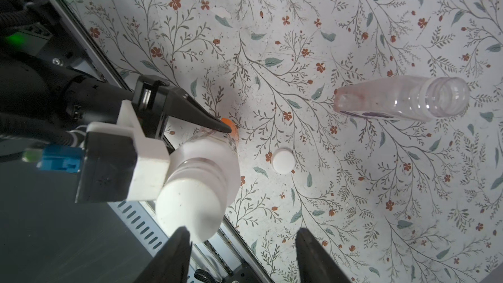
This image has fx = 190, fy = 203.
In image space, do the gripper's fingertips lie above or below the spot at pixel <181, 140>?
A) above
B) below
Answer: B)
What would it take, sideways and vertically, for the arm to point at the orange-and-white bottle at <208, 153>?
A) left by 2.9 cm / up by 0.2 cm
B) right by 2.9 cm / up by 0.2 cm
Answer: A)
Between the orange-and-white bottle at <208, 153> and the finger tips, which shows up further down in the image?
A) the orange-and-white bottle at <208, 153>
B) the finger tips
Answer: B)
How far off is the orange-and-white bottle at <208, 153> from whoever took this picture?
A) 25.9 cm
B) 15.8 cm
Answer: B)
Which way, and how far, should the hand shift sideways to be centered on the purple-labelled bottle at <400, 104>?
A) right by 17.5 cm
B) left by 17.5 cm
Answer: A)
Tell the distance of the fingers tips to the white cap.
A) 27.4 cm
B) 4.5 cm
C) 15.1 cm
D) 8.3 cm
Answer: B)
